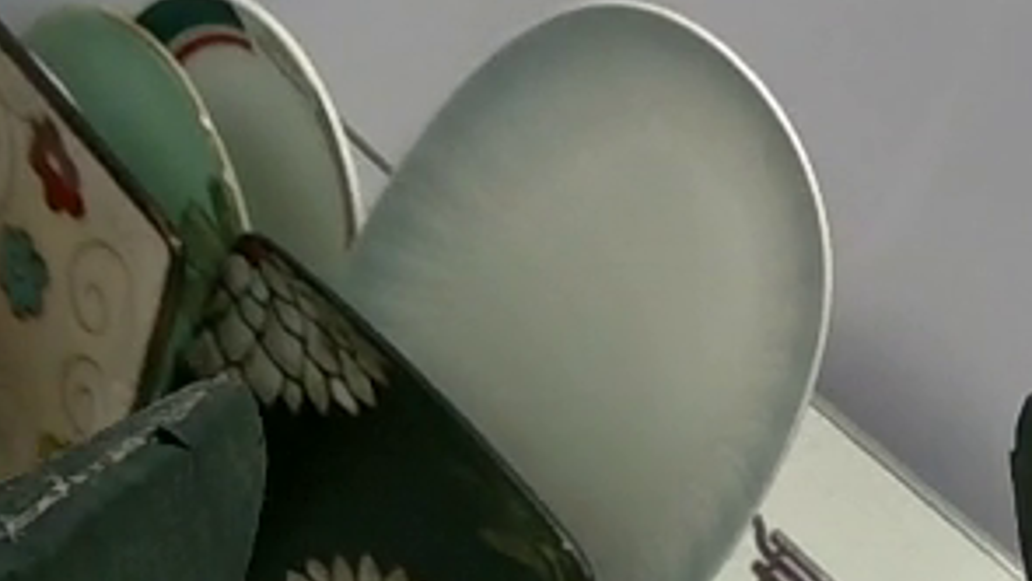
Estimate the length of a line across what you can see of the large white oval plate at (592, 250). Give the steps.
True span ≈ 19.5 cm
Opposite edges: (493, 53), (727, 554)
Apparent span = √((727 − 493)² + (554 − 53)²) = 553 px
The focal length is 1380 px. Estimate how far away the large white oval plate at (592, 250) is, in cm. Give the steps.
Distance from the camera = focal length × true span / apparent span = 1380 × 19.5 / 553 = 48.7 cm
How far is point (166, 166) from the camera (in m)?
0.53
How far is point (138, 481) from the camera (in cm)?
11.7
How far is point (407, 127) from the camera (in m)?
0.86
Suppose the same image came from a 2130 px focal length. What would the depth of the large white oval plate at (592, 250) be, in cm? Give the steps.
Distance from the camera = focal length × true span / apparent span = 2130 × 19.5 / 553 = 75.1 cm
